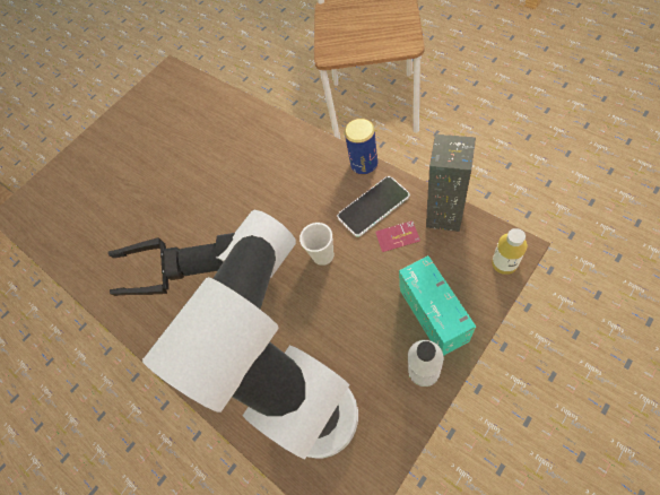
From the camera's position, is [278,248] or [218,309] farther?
[278,248]

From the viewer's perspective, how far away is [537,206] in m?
1.861

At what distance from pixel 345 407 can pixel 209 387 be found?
0.367 m

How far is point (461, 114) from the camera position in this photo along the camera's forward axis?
2.147m

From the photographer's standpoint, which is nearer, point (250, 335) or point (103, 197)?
point (250, 335)

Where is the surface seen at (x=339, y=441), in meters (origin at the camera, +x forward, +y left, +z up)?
(0.769, -0.017, -0.336)

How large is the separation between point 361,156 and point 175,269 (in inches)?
18.14

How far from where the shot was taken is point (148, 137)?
4.051ft

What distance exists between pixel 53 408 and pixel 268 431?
1.626 m

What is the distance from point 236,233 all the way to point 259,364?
0.373 meters

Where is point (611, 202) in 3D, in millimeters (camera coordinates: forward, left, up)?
(1814, -1155, 183)

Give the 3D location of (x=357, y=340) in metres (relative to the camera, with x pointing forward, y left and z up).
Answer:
(0.881, -0.055, -0.185)

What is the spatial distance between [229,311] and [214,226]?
0.592 metres

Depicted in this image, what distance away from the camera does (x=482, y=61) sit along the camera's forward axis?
2283 mm

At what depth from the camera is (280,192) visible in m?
1.077

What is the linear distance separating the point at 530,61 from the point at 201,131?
1.800 metres

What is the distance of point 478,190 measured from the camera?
6.369 ft

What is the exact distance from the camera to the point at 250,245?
788mm

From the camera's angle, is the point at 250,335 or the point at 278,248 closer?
the point at 250,335

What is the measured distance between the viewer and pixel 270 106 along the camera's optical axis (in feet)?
3.983

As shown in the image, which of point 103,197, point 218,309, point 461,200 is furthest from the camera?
point 103,197

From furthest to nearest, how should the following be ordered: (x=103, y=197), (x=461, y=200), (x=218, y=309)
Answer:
1. (x=103, y=197)
2. (x=461, y=200)
3. (x=218, y=309)

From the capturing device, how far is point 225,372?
0.500 metres
